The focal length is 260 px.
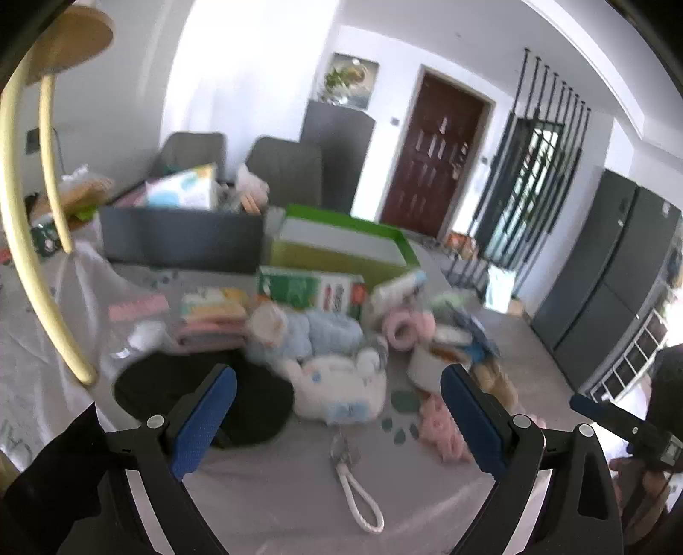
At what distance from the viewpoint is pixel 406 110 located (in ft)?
7.716

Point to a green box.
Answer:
(342,248)

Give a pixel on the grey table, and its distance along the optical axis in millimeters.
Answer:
[278, 491], 183 millimeters

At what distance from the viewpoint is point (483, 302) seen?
2.178 metres

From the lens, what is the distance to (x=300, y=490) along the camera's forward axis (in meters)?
0.188

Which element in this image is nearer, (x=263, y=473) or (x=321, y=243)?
(x=263, y=473)

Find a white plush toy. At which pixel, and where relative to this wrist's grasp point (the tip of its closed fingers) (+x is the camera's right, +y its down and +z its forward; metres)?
(342, 384), offset (0.004, 0.063, 0.125)

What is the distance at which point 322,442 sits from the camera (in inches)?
9.39

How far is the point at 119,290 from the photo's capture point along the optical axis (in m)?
0.306

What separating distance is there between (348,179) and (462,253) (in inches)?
83.19

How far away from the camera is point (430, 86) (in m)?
2.217

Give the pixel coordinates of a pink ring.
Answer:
[404,327]

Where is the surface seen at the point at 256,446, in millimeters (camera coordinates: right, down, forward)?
(-81, 155, 216)

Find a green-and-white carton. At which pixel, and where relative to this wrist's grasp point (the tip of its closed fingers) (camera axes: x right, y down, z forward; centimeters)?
(312,290), offset (-3.5, -3.2, 21.8)

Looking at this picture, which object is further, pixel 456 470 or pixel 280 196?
pixel 280 196

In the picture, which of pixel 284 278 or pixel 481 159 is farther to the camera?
pixel 481 159

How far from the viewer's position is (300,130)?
1.337 metres

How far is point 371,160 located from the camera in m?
2.707

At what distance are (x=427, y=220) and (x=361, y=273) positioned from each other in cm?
318.1

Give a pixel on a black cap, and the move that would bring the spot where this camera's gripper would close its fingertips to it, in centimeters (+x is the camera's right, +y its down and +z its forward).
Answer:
(258,400), offset (-7.2, 6.5, 8.4)

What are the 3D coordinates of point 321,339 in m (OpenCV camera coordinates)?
(-0.021, 0.059, 0.305)

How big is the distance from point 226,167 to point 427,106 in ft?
7.839

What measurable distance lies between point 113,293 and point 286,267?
29.8 cm
